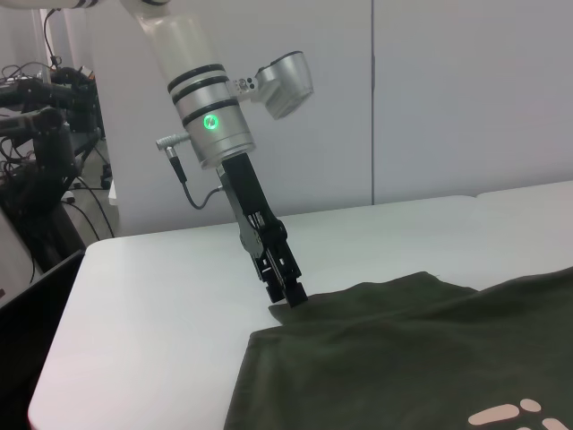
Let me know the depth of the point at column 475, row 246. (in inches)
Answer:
About 26.8 in.
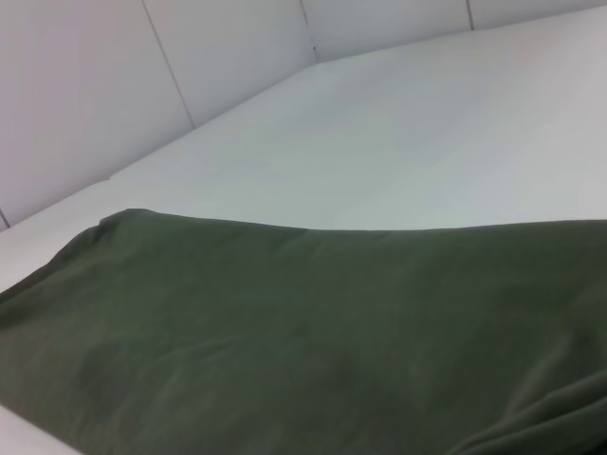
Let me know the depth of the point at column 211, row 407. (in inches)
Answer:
About 12.7 in.
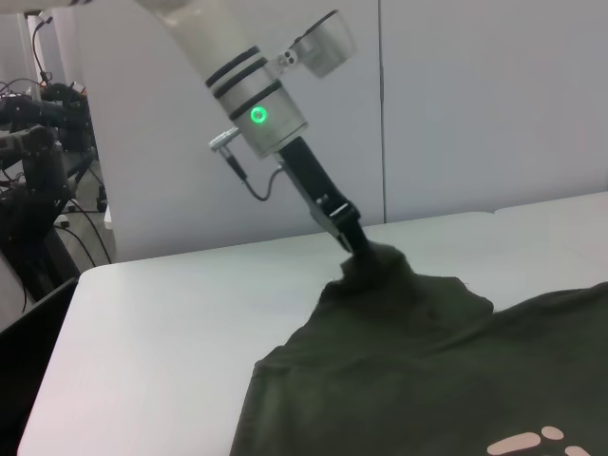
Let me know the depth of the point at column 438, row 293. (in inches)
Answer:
About 23.9 in.
